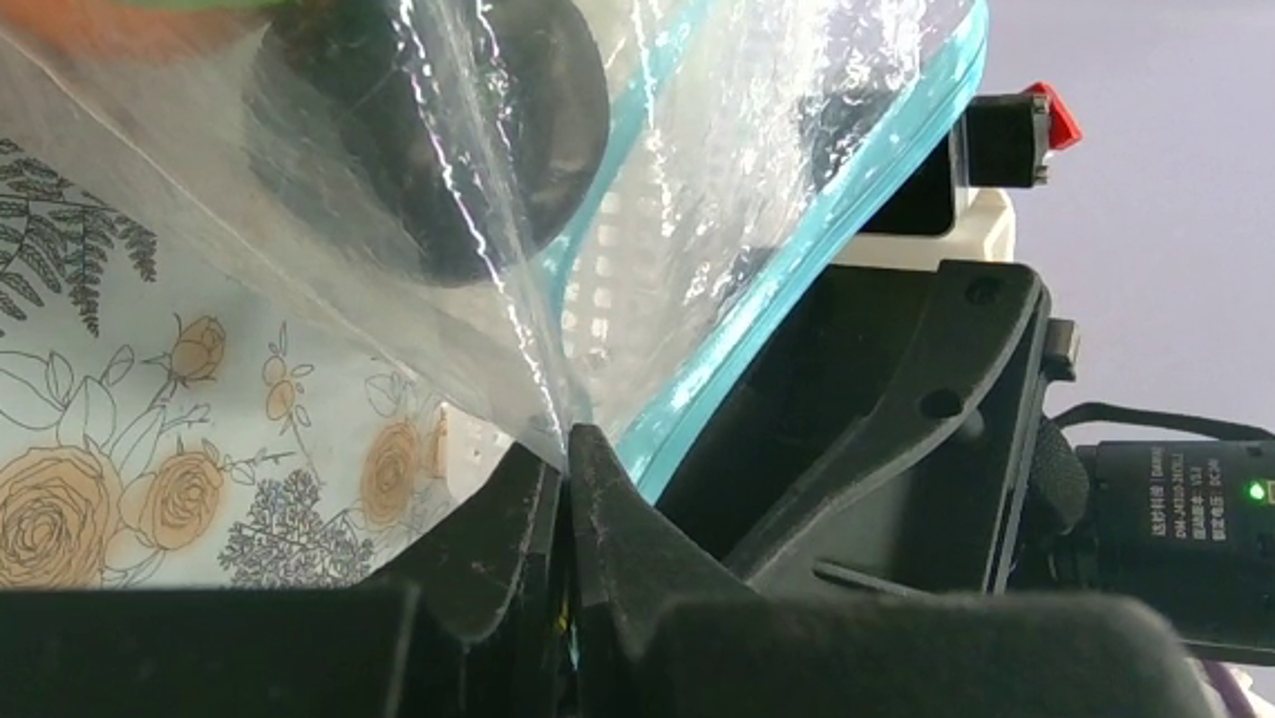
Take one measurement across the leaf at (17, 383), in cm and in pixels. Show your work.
Physical size ≈ 1.5 cm
Edge pixels: (17, 354), (17, 423)
Apparent size = 423 - 354 = 69 px
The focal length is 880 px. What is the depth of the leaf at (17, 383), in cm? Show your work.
Depth = focal length × physical size / apparent size = 880 × 1.5 / 69 = 19.1 cm
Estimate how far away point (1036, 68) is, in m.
0.744
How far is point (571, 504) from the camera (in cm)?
10.5
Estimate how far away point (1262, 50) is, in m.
0.690
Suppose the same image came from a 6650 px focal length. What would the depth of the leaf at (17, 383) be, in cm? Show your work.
Depth = focal length × physical size / apparent size = 6650 × 1.5 / 69 = 144.6 cm
